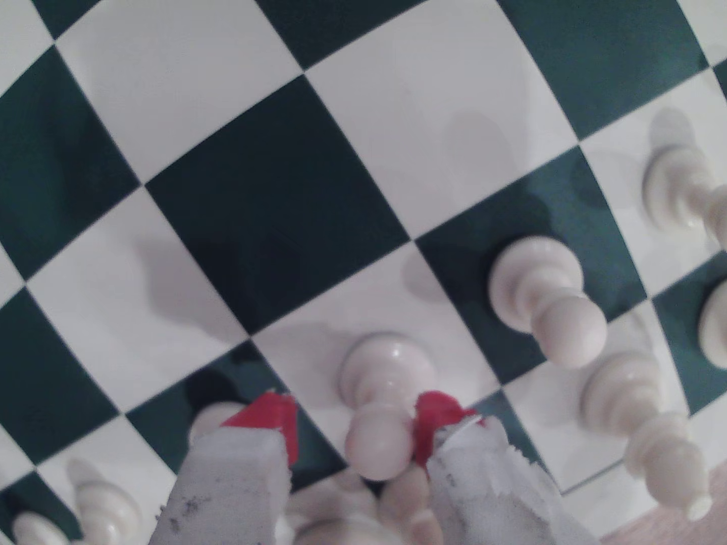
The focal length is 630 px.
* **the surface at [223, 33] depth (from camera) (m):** 0.10
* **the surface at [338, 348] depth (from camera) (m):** 0.12
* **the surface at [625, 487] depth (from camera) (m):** 0.14
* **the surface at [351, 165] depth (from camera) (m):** 0.11
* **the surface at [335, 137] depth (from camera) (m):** 0.11
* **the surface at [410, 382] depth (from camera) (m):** 0.12
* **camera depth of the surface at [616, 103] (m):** 0.11
